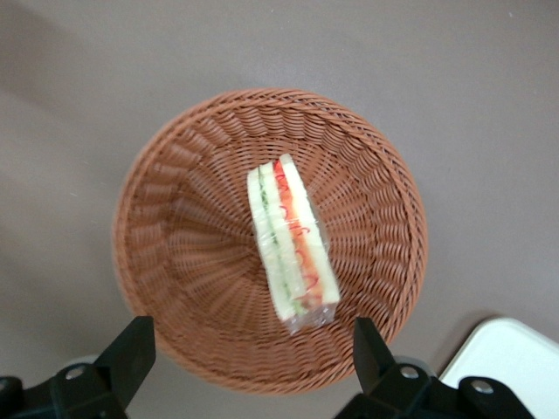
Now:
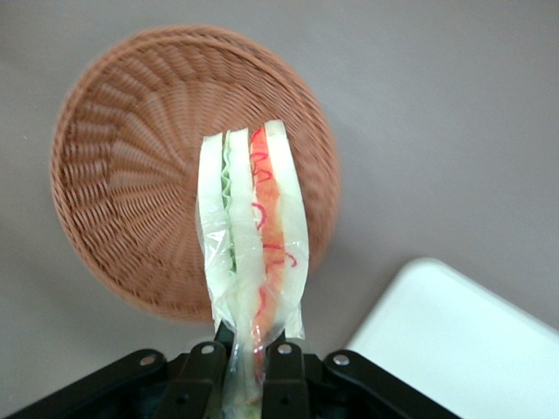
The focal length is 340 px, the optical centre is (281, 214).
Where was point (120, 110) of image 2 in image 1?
[184, 169]
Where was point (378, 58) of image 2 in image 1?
[453, 116]
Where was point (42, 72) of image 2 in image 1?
[97, 127]
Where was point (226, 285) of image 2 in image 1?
moved
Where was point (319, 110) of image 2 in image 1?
[409, 175]
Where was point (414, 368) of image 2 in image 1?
out of view
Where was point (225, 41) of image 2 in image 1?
[311, 104]
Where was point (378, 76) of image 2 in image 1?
[453, 134]
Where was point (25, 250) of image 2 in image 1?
[68, 314]
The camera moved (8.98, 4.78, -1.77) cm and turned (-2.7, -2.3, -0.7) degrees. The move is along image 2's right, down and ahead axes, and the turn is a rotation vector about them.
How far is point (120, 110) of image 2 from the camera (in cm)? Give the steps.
In image 1: (184, 169)
Lens distortion: small
Corrected for the turn = (184, 169) rotated by (2.7, 2.3, 0.7) degrees = (199, 152)
Disparity in x = 199 - 120 = 79 px
Pixels from centre = 199 - 281 = -82 px
Depth = (focal length * move right - pixels from centre * move ahead) / disparity = (340 * 8.98 - (-82) * (-1.77)) / 79 = (3053.2 - 145.14) / 79 = 2908.06 / 79 = 36.8 cm
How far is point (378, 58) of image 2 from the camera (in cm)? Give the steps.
In image 1: (453, 116)
Lens distortion: small
Corrected for the turn = (453, 116) rotated by (2.7, 2.3, 0.7) degrees = (475, 98)
Disparity in x = 475 - 378 = 97 px
Pixels from centre = 475 - 281 = 194 px
Depth = (focal length * move right - pixels from centre * move ahead) / disparity = (340 * 8.98 - 194 * (-1.77)) / 97 = (3053.2 - (-343.38)) / 97 = 3396.58 / 97 = 35.0 cm
